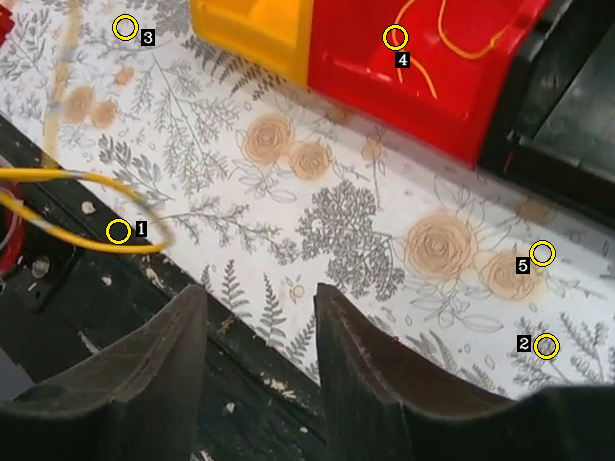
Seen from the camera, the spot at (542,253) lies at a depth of 0.29 metres.
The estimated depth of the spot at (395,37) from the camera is 0.35 metres.
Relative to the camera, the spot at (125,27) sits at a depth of 0.48 metres.
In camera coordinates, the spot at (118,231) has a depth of 0.43 metres.
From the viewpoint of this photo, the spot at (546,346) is 0.28 metres away.
